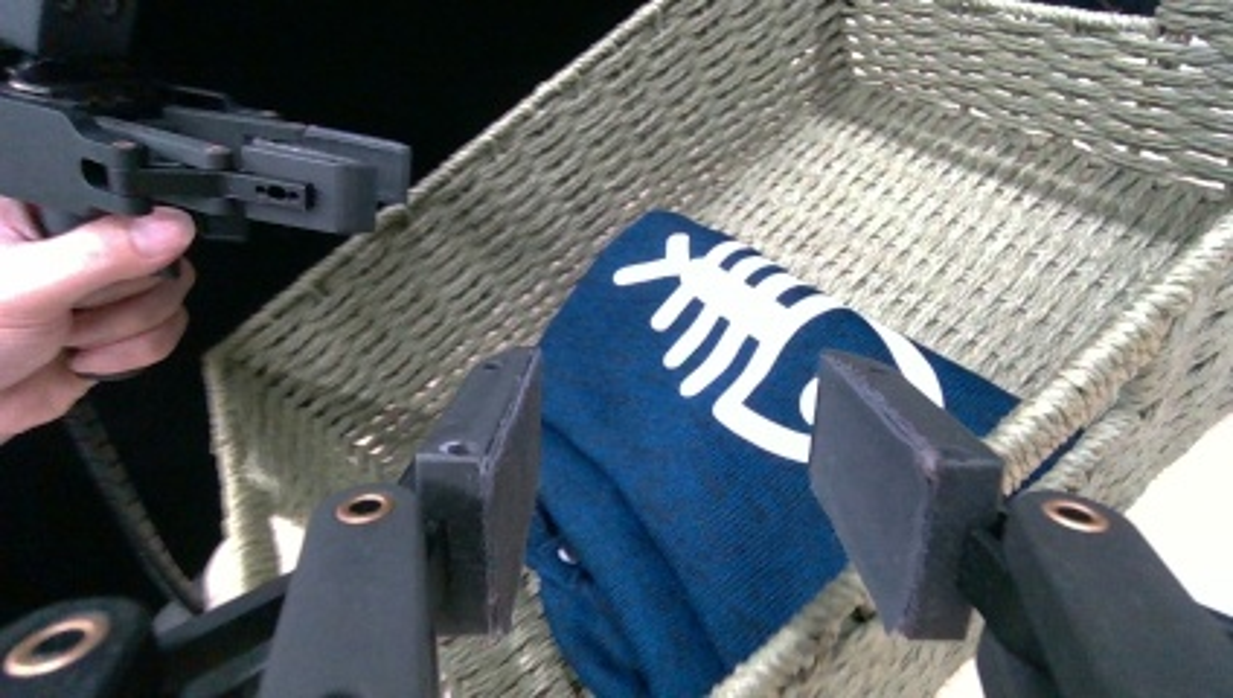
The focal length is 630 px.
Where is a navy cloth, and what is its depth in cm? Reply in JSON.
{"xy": [681, 551], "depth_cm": 21.3}
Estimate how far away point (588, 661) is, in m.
0.219
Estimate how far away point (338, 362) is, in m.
0.319
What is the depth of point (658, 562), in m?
0.218
